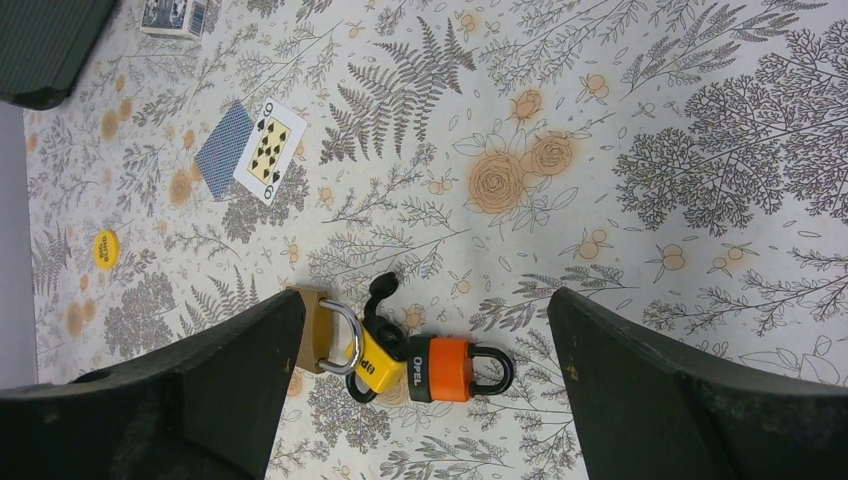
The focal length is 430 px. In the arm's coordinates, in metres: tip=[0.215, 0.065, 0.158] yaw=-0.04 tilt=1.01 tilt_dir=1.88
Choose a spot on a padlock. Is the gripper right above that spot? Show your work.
Padlock: pixel (440, 367)
Going straight down, the gripper lands at: (541, 282)
Gap right in the image ~ -0.064 m
Gap up in the image ~ -0.058 m
Image right, in the arm's axes = (cos(yaw), sin(yaw)) = (cos(-0.04), sin(-0.04)) = (0.999, -0.040)
Image up, in the arm's axes = (-sin(yaw), cos(yaw)) = (0.040, 0.999)
Move = gap right * image right + gap up * image up = -0.064 * (0.999, -0.040) + (-0.058) * (0.040, 0.999) = (-0.066, -0.055) m
New position = tip + move = (0.215, 0.065) + (-0.066, -0.055) = (0.149, 0.010) m
Length of the move = sqrt((-0.066)**2 + (-0.055)**2) = 0.086 m
Lined up (within 0.02 m)? 0.086 >= 0.02, so no
